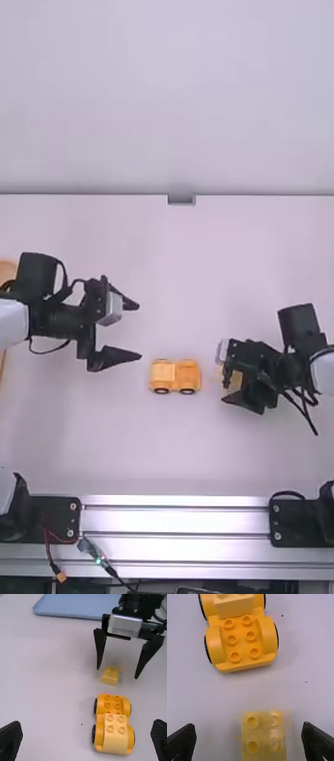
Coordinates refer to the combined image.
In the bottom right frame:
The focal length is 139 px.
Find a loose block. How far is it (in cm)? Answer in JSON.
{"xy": [264, 737], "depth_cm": 9.5}
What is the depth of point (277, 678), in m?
0.129
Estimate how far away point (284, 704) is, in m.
0.123
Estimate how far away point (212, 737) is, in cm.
11.8
